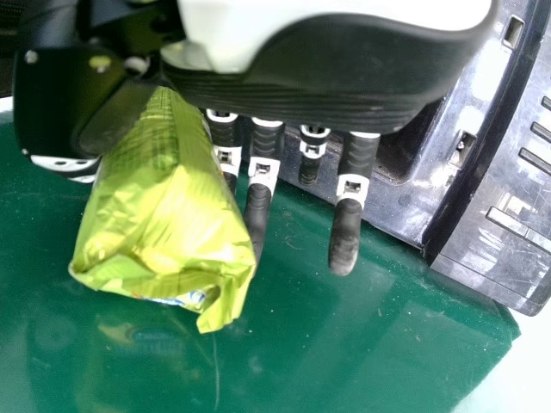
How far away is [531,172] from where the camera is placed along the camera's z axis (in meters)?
0.154

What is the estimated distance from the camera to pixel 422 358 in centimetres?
12.1

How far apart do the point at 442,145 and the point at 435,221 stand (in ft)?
0.175

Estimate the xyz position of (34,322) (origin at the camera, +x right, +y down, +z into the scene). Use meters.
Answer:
(-0.080, 0.043, 0.072)

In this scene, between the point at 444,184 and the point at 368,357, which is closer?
the point at 368,357

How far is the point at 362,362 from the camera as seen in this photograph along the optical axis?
0.363 ft

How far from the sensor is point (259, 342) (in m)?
0.105

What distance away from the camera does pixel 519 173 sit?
0.516 ft

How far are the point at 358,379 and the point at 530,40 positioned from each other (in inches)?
8.62

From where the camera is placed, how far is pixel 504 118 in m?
0.161

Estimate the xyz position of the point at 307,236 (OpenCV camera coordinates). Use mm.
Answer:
(12, 31, 193)

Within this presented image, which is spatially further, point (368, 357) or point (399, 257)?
point (399, 257)

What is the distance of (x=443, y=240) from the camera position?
185 mm

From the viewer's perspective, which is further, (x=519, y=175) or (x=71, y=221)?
(x=519, y=175)

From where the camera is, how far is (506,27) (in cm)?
16.7

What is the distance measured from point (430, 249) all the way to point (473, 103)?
0.339 feet

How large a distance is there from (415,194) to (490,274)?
0.249 feet

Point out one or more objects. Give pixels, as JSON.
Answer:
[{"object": "packet", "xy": [164, 215]}]
